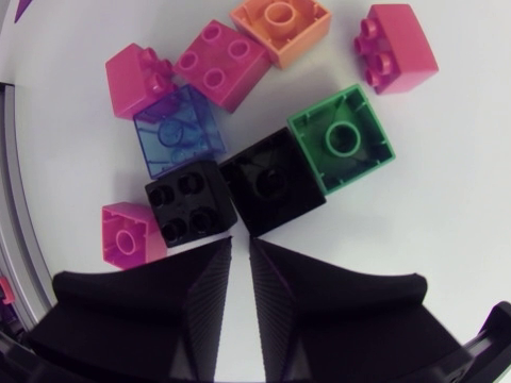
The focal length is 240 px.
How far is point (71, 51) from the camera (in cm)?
14.0
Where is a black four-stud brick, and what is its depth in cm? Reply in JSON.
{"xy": [188, 202], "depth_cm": 9.9}
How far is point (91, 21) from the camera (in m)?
0.14
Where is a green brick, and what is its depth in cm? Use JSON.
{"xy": [341, 138], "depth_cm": 9.2}
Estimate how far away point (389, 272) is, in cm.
10.0
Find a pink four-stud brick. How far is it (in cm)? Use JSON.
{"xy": [221, 64], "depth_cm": 9.2}
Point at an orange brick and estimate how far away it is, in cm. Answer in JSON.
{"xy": [279, 19], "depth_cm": 9.0}
